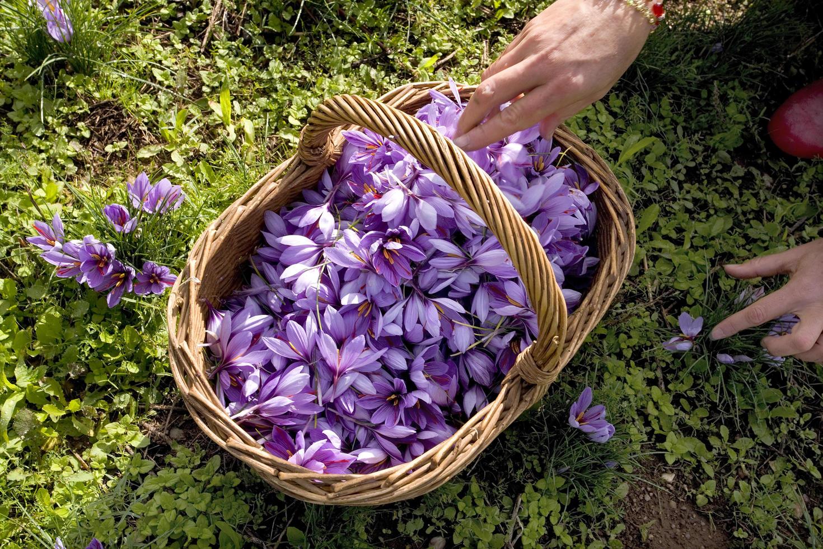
Give the depth of the woven basket handle at 472,194 relative to the camera.
a: 1.165 meters b: 0.292 meters c: 0.583 meters
Answer: c
Give the depth of the basket rim at 460,429 relative to the camera.
a: 0.616 meters b: 0.394 meters
Answer: a
Give the depth of the crocus growing in grass at 155,194 relative to the camera.
a: 1.127 meters b: 0.781 meters
Answer: b
